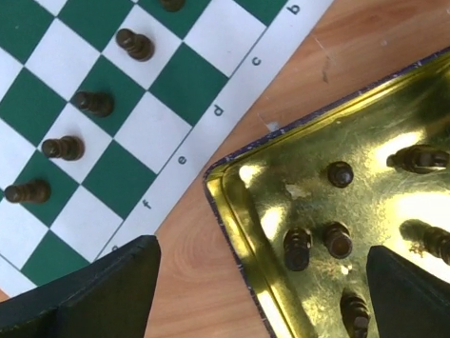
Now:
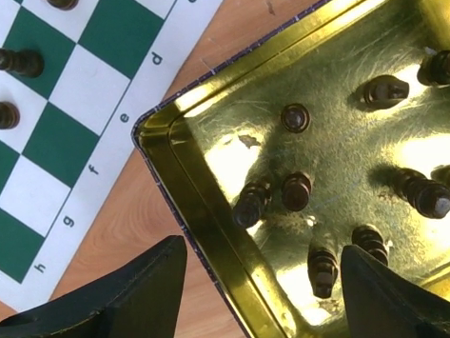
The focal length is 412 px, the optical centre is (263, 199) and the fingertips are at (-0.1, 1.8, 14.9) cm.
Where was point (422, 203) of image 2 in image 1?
out of view
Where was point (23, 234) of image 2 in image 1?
[71, 259]
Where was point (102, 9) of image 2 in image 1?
[173, 64]
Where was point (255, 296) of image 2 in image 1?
[288, 334]
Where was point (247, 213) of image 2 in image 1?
[299, 258]
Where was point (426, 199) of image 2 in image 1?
out of view
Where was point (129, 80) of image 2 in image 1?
[191, 127]
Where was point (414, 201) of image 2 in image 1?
[449, 258]
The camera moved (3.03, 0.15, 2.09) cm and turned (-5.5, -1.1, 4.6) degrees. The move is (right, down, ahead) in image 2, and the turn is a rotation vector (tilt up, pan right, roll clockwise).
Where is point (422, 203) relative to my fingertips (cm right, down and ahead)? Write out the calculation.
In image 1: out of view, so can't triangulate
Depth ≈ 17.5 cm
Right of the camera = (x − centre x) × depth ÷ focal length = (422 − 263) × 17.5 ÷ 412 = 6.8 cm
Down from the camera = (y − centre y) × depth ÷ focal length = (203 − 199) × 17.5 ÷ 412 = 0.2 cm
Offset = (right, down, depth) − fingertips = (6.8, 0.2, 17.5) − (-0.1, 1.8, 14.9) = (6.9, -1.6, 2.6) cm
If I closed now, would that point be between the fingertips? no
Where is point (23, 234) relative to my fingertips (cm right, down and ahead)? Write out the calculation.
In image 1: (71, 259)
Lens distortion: small
Corrected for the turn = (71, 259) rotated by (5.5, 1.1, -4.6) degrees = (86, 233)
Parallax in x = 86 − 23 = 63 px
Pixels from centre = 86 − 263 = -177 px
Depth = (focal length × move right − pixels from centre × move ahead) ÷ parallax = (412 × 3.03 − (-177) × 2.09) ÷ 63 = (1248.36 − (-369.93)) ÷ 63 = 1618.29 ÷ 63 = 25.7 cm
Right of the camera = (x − centre x) × depth ÷ focal length = (23 − 263) × 25.7 ÷ 412 = -15.0 cm
Down from the camera = (y − centre y) × depth ÷ focal length = (234 − 199) × 25.7 ÷ 412 = 2.2 cm
Offset = (right, down, depth) − fingertips = (-15.0, 2.2, 25.7) − (-0.1, 1.8, 14.9) = (-14.9, 0.4, 10.8) cm
If I closed now, would that point be between the fingertips? no
